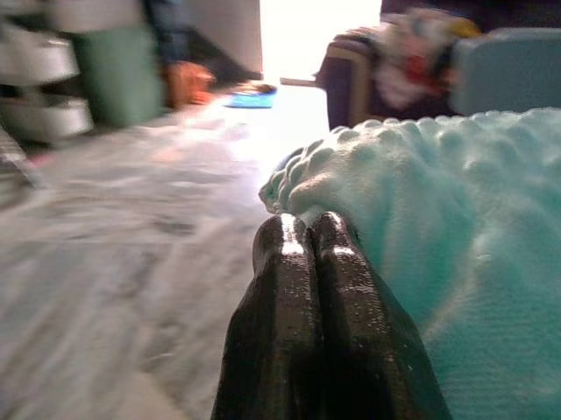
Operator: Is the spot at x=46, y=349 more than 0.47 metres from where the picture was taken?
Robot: Yes.
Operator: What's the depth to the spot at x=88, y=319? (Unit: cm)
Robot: Approx. 100.5 centimetres.
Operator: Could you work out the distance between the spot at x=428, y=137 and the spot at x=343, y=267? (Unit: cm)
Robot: Approx. 8.6 centimetres.
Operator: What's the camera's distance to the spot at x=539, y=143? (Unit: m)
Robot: Approx. 0.124 metres.
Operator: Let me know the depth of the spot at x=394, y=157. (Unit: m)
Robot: Approx. 0.115 metres.
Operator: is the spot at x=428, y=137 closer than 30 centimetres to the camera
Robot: Yes.
